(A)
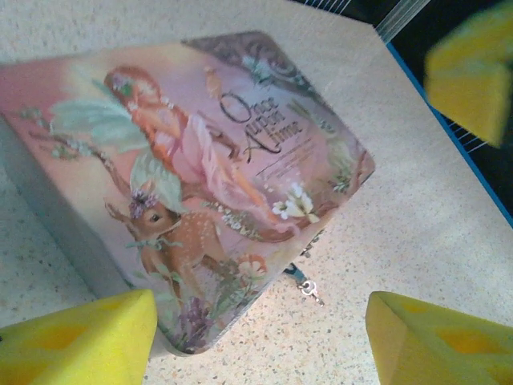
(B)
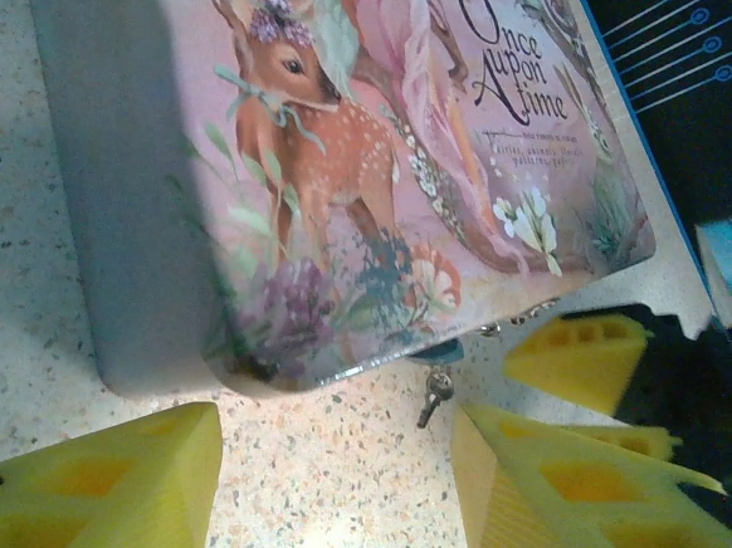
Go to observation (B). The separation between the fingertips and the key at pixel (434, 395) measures 15 centimetres.
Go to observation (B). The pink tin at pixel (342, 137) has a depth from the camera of 11 centimetres.
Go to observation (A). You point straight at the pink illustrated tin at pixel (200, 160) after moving 4 centimetres to the left and 0 centimetres up.
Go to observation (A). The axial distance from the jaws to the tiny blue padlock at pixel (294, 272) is 16 centimetres.
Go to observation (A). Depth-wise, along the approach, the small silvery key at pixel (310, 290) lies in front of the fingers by 15 centimetres.
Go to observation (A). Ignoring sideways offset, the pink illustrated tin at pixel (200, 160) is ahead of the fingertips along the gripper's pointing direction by 11 centimetres.
